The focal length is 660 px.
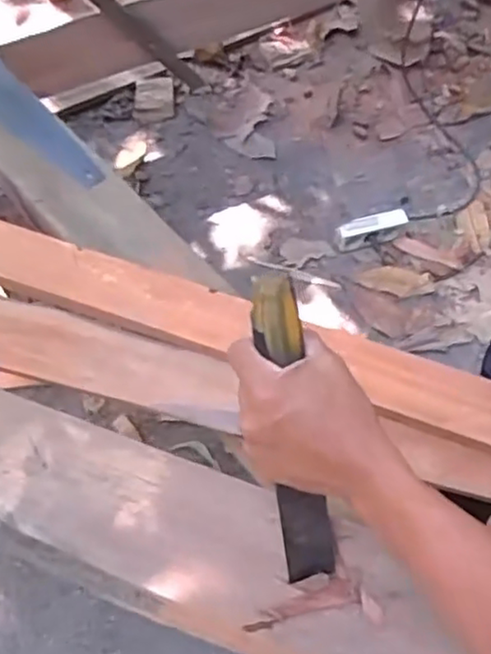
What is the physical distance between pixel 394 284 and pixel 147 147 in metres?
0.705

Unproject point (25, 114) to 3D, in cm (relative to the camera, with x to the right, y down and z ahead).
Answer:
(-30.6, -29.5, 95.2)

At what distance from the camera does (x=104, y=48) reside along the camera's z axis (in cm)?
130.0

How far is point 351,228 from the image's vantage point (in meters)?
1.413

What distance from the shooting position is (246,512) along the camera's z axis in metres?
0.523

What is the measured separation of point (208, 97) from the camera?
1730 mm

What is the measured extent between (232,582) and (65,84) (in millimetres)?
1108

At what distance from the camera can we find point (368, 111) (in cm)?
169.6

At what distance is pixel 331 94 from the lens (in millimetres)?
1728

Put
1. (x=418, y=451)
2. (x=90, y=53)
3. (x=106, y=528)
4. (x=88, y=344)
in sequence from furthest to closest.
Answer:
(x=90, y=53) → (x=88, y=344) → (x=418, y=451) → (x=106, y=528)

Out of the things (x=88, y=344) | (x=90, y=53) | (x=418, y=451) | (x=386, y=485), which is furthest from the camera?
(x=90, y=53)

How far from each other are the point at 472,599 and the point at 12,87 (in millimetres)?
951

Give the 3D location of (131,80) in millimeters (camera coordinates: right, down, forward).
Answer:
(-291, -627, 1742)

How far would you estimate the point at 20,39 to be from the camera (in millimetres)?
1264

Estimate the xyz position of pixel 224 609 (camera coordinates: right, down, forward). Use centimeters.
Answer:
(-1.5, 20.9, 47.3)

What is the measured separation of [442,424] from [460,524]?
0.291m

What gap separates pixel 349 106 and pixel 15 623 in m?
1.381

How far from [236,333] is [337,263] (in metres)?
0.795

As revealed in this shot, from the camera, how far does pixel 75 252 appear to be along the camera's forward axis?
2.499 ft

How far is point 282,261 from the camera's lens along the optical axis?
144.4cm

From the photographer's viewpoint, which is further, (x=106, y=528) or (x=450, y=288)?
(x=450, y=288)

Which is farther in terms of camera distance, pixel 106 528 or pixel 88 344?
pixel 88 344

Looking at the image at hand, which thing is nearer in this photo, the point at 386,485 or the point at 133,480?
the point at 386,485
